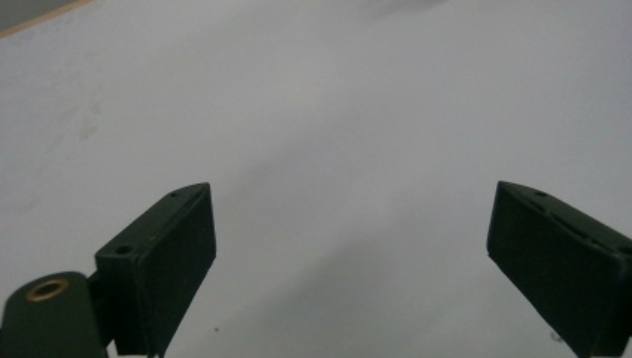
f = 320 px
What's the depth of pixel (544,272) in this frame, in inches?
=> Approximately 3.0 inches.
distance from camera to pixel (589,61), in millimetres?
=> Approximately 183 millimetres.
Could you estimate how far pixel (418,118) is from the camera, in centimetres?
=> Approximately 18.1 centimetres.
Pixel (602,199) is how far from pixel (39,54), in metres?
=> Approximately 0.407 metres.
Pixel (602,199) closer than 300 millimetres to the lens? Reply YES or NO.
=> YES.
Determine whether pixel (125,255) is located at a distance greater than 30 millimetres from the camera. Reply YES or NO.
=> YES.
